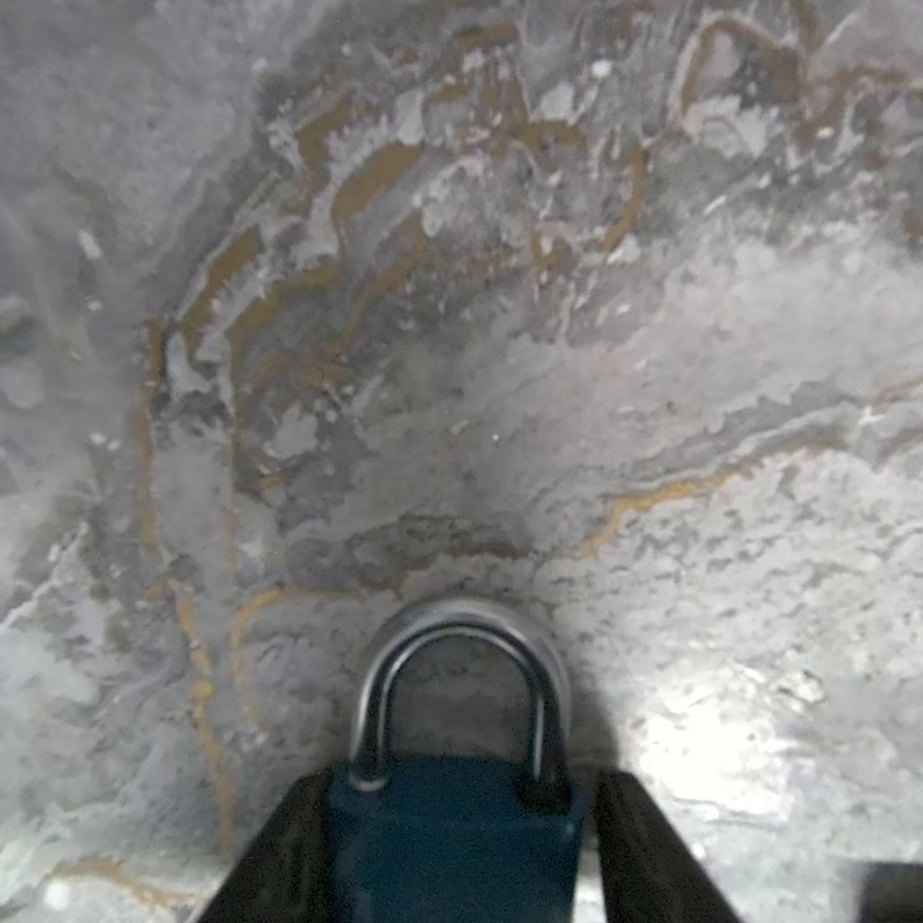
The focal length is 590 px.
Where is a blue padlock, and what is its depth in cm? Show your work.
Pixel: (453, 882)
Endpoints: (329, 818), (586, 820)
Span in pixels = sqrt((586 - 329)^2 + (820 - 818)^2) = 257 px
True span: about 3.6 cm
Distance from the camera = focal length * true span / span in pixels = 590 * 3.6 / 257 = 8.3 cm
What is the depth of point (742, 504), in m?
0.088
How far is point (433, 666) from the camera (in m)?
0.092
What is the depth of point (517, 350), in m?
0.085
